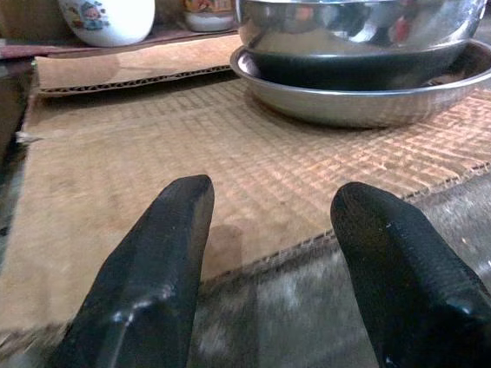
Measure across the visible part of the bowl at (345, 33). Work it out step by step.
True span ≈ 12.6 cm
Edge pixels: (241, 37), (475, 30)
Apparent span = √((475 − 241)² + (37 − 30)²) = 234 px
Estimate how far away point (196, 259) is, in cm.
8.4
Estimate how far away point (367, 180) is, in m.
0.15
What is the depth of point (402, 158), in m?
0.17
